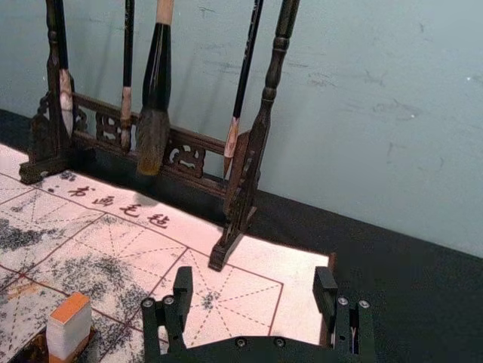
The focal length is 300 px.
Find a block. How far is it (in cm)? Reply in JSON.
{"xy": [70, 330], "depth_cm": 16.1}
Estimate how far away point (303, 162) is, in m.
0.405
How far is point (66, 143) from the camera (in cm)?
36.1
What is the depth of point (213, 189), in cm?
30.8
